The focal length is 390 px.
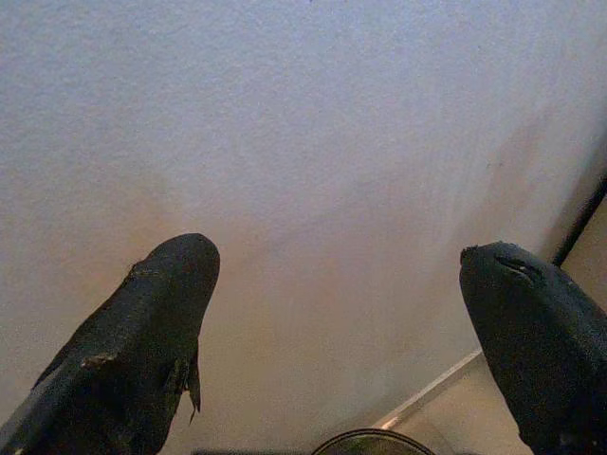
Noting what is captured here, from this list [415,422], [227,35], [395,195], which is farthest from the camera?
[415,422]

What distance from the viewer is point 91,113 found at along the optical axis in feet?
0.53

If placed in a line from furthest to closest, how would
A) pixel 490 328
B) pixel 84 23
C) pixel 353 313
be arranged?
pixel 353 313, pixel 84 23, pixel 490 328

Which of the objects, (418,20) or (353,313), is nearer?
(418,20)

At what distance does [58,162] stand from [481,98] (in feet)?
0.92

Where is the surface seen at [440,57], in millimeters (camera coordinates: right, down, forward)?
(85, -107, 243)

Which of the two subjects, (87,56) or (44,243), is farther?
(44,243)

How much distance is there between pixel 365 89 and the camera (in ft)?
0.75

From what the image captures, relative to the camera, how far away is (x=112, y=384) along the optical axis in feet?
0.19

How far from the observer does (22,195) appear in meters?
0.17

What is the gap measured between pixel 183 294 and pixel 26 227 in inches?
5.59

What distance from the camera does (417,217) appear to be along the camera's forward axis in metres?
0.35

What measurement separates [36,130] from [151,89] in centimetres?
4.8

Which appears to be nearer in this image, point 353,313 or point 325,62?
point 325,62

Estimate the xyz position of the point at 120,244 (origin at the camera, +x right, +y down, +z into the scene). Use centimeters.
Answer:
(-9.8, 0.9, 20.4)

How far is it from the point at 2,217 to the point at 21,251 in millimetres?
20

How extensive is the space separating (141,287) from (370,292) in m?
0.33

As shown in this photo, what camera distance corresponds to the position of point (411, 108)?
259mm

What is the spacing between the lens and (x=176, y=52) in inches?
6.48

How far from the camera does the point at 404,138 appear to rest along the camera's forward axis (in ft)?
0.90

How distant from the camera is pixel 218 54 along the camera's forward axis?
17.4 cm

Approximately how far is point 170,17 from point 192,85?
0.095ft

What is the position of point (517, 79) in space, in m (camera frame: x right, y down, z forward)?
(0.165, -0.116, 0.301)
